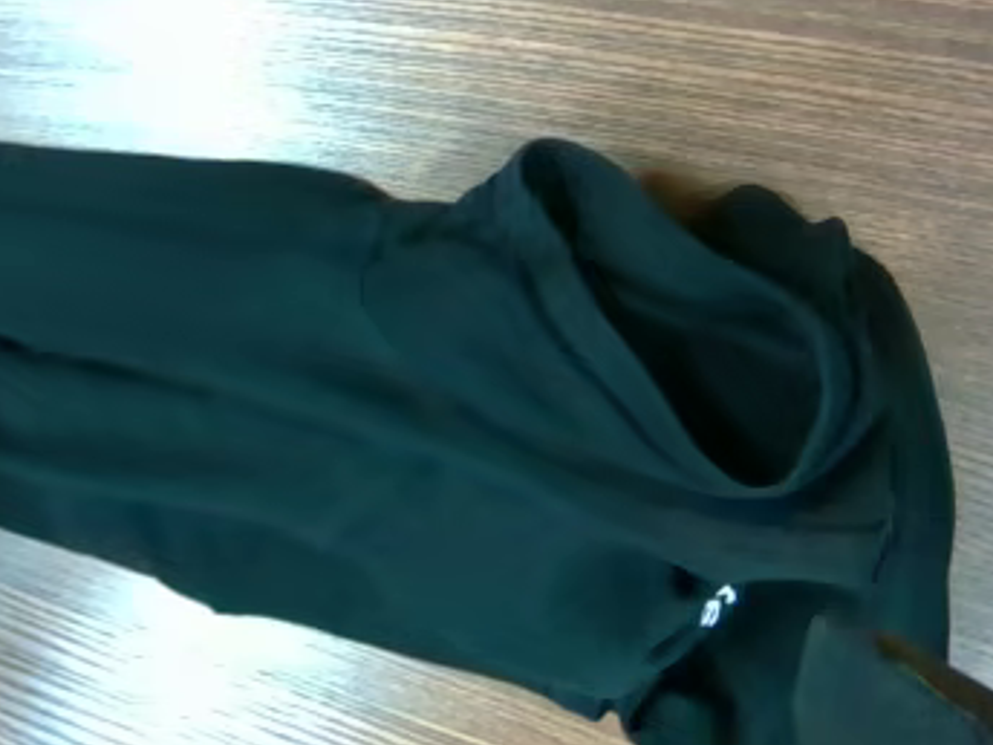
Tool tip moves 10 centimeters along its heading. Still short of the black cloth @ 509,431 afterwards?
Answer:
yep
What lateral correction lines the TCP up with the black cloth @ 509,431 in centimetres? No need to be exact. Reply in plain English.
Answer:
That's 3 centimeters right.
